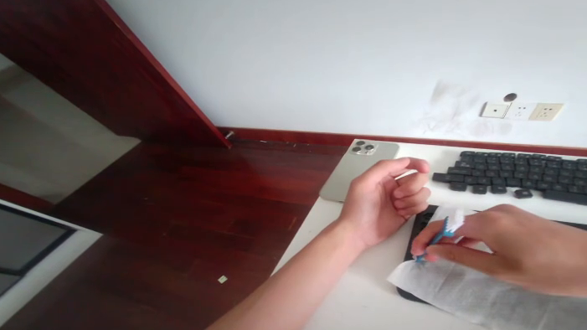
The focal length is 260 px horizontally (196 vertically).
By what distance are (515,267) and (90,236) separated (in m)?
1.971

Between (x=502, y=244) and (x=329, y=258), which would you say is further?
(x=329, y=258)

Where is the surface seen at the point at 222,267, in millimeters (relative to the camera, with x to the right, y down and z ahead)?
(-325, 613, 1172)

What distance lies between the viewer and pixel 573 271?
0.371ft

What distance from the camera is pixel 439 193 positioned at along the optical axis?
30.7 centimetres

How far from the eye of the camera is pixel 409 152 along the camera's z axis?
15.66 inches

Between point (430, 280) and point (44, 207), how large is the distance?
8.397ft

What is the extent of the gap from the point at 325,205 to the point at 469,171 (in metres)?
0.207

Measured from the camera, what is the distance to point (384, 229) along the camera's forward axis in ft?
0.863

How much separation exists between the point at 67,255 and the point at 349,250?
1.792 metres

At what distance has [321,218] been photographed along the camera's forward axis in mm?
340

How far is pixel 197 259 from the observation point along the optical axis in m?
1.271

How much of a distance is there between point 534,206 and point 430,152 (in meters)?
0.176

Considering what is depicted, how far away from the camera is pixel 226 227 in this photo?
137.5 centimetres

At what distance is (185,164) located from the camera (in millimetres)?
1982

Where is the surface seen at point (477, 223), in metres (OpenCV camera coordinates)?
(0.135, 0.054, 0.163)

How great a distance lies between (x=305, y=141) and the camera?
165.8cm

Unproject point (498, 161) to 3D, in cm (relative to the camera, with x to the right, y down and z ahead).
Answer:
(28.1, -1.2, 32.1)

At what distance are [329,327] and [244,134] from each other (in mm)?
1736

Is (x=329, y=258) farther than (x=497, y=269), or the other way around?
(x=329, y=258)
